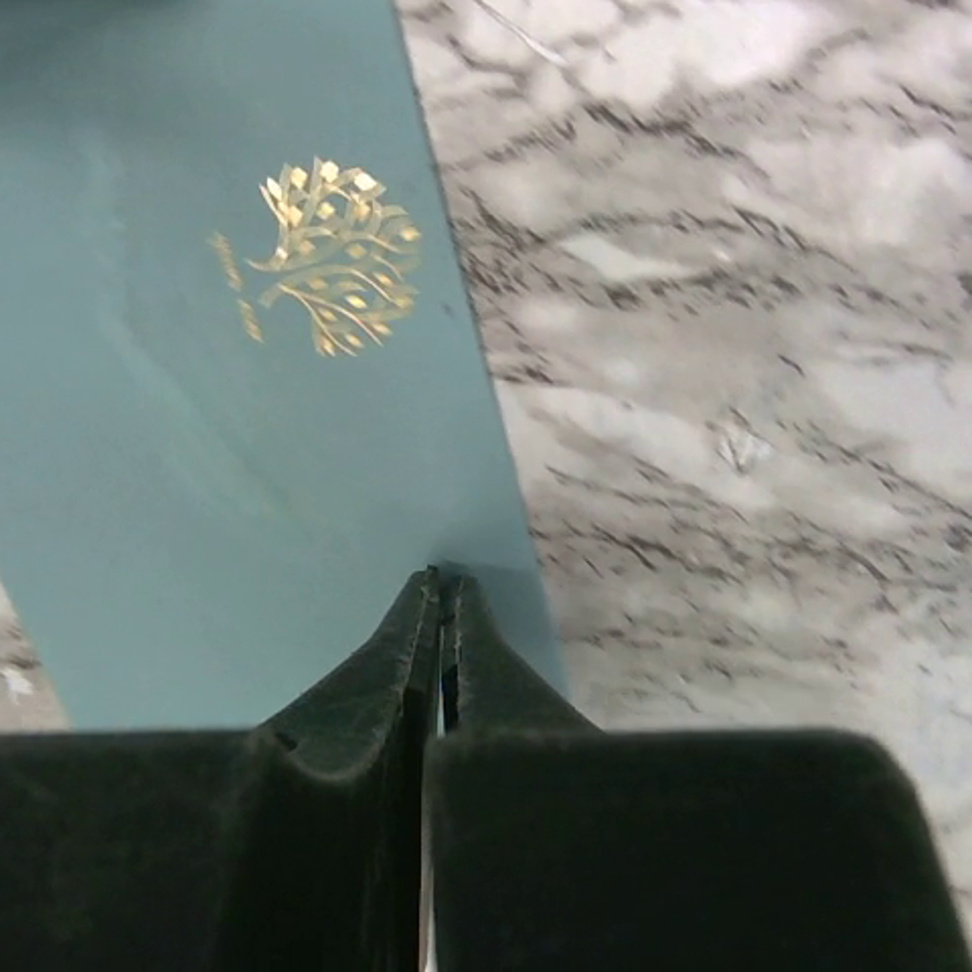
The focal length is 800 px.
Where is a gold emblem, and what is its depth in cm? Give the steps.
Pixel: (325, 256)
Endpoints: (263, 199), (407, 313)
Size in pixels = sqrt((407 - 263)^2 + (313 - 199)^2) = 184 px
Real size: about 3.1 cm
Distance = focal length * real size / size in pixels = 800 * 3.1 / 184 = 13.5 cm
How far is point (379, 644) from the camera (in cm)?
10.8
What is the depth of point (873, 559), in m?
0.142
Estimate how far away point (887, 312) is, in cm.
12.8
